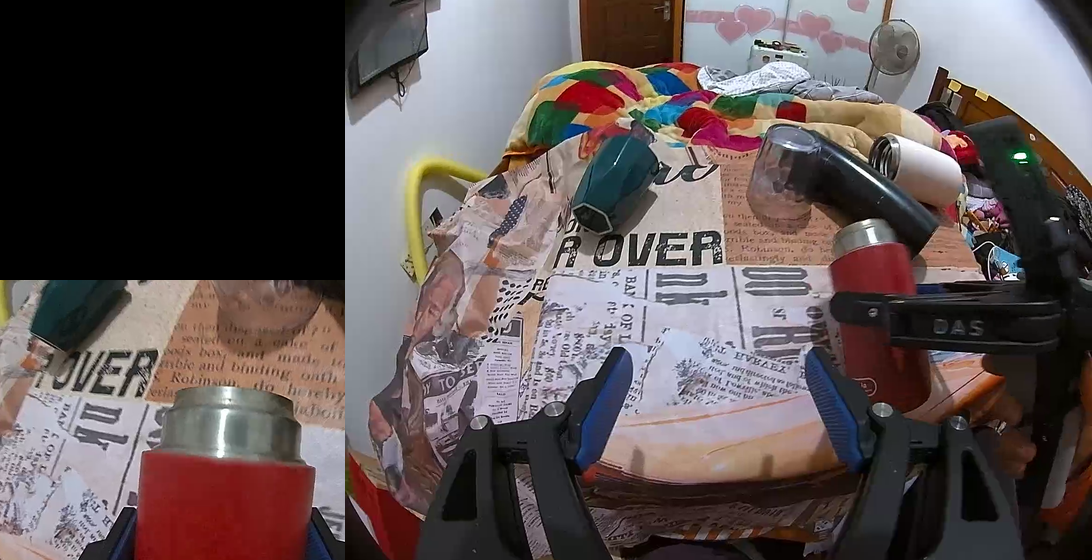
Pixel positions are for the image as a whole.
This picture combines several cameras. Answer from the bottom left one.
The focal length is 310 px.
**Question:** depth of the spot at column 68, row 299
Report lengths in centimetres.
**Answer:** 24 centimetres

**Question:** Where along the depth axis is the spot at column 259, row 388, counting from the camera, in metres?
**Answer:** 0.17 metres

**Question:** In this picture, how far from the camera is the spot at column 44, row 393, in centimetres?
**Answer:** 28 centimetres

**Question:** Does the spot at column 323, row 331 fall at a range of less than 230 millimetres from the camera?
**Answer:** yes

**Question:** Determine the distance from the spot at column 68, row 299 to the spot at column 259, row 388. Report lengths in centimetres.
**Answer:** 18 centimetres

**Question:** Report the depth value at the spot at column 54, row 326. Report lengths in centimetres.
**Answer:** 25 centimetres

